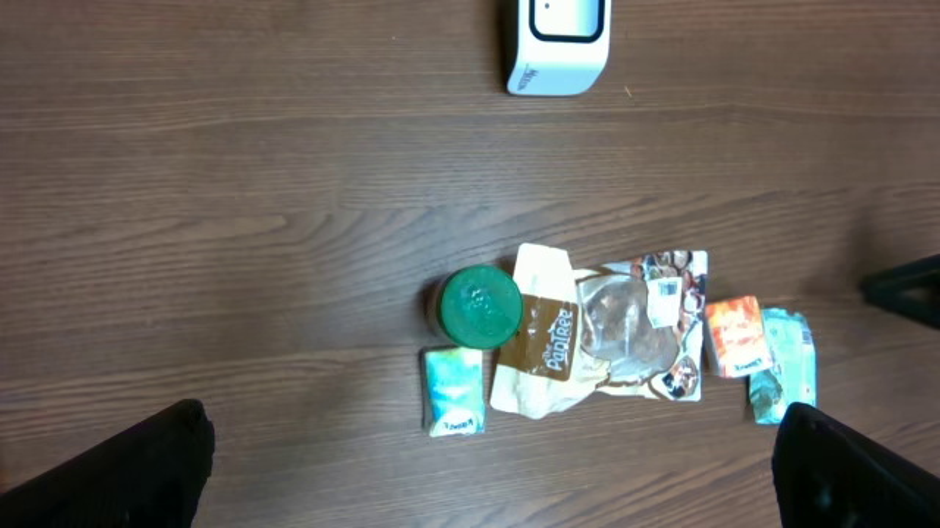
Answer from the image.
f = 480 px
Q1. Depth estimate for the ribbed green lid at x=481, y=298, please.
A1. 36.9 centimeters

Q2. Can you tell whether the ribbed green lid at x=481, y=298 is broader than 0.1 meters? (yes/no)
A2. No

